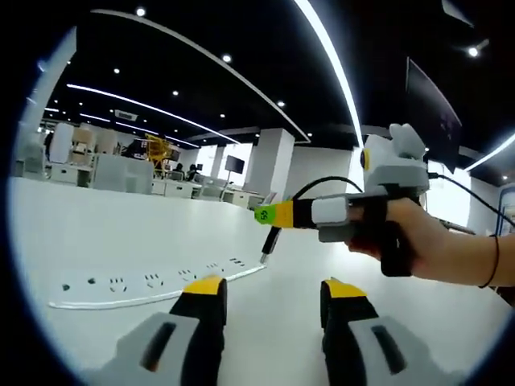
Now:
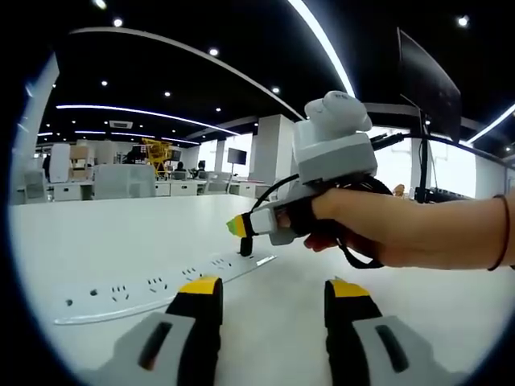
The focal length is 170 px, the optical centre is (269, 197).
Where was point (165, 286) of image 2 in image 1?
[161, 283]
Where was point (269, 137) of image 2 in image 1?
[269, 149]
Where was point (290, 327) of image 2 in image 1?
[276, 330]
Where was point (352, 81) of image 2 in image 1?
[357, 104]
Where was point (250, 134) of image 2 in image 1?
[250, 144]
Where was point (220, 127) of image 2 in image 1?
[222, 133]
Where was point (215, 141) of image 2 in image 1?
[214, 147]
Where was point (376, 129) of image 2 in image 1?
hidden
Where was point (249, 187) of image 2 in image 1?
[242, 197]
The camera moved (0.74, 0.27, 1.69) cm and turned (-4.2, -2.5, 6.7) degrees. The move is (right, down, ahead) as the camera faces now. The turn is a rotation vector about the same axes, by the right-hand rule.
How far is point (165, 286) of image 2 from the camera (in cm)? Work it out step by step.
In image 1: (161, 283)
Lens distortion: too large to triangulate
Depth ≈ 12.5 cm
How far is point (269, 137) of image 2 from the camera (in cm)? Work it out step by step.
In image 1: (269, 149)
Lens distortion: small
Without the rotation = (269, 149) rotated by (4.2, 2.5, -6.7) degrees = (270, 135)
Shift in y = 135 - 137 = -2 px, too small to triangulate
Depth ≈ 401.8 cm
